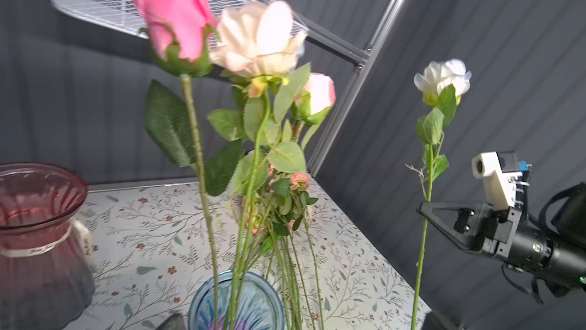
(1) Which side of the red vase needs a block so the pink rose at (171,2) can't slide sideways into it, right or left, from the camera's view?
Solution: Right
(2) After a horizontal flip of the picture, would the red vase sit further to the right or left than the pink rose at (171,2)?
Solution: Right
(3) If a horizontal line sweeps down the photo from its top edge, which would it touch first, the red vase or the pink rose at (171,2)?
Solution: The pink rose
